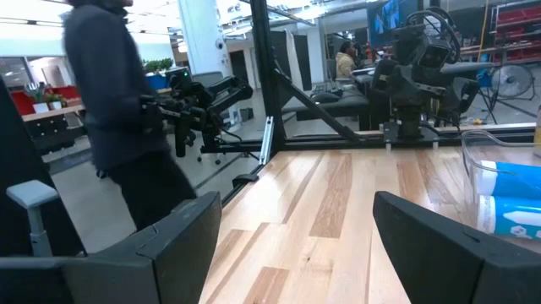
What is the lateral distance, with direction, from the gripper tips to the blue-and-white silicone tube at 508,214 (cm)? right: 27.3
Approach-axis distance from fingertips to the blue-and-white silicone tube at 508,214, please. Use cm. 18.2
how far up or down should you move the gripper, in its own frame, to line up on the blue-and-white silicone tube at 508,214 (cm)? down: 12.7
